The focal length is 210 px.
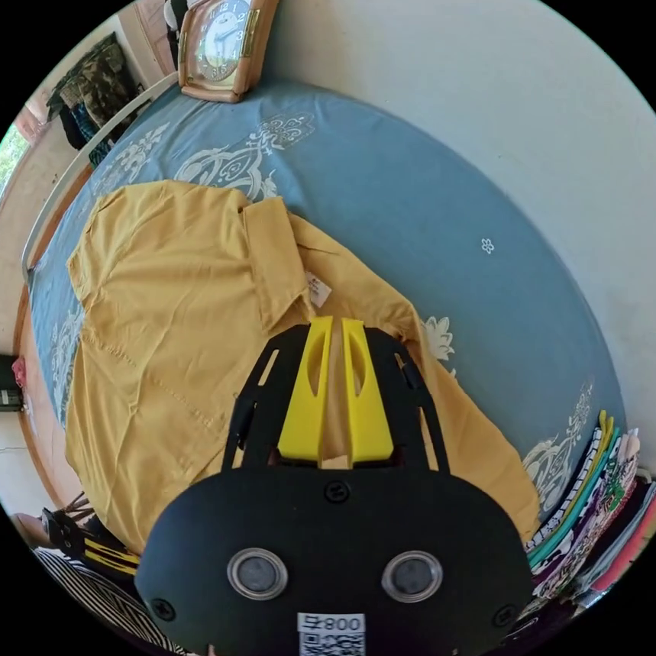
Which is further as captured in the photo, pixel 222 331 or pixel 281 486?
pixel 222 331

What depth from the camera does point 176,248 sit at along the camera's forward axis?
0.26 meters

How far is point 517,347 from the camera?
230 mm

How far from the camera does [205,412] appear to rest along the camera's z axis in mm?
234

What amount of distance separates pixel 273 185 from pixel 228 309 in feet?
0.62

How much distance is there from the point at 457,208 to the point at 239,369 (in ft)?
1.22

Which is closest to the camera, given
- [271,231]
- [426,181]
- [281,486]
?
[281,486]

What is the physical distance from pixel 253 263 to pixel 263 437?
198mm

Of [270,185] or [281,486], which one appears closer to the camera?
[281,486]

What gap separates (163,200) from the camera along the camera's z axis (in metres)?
0.26

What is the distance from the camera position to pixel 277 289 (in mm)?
216

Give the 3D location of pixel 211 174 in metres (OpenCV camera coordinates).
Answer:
(-0.200, -0.255, 0.274)

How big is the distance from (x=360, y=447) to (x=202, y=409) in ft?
0.82

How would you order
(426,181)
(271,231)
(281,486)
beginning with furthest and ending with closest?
(426,181) > (271,231) > (281,486)

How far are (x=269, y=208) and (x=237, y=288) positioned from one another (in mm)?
104

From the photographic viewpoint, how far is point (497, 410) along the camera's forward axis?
0.22 meters

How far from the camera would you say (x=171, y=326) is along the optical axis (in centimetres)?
24.5

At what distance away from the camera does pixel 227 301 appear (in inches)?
9.66

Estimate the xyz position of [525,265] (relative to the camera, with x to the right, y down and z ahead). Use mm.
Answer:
(309, -98, 239)

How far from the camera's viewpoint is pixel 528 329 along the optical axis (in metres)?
0.23

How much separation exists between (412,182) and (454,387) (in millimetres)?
289

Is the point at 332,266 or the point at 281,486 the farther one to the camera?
the point at 332,266

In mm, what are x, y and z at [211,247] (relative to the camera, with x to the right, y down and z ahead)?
(-156, -105, 251)
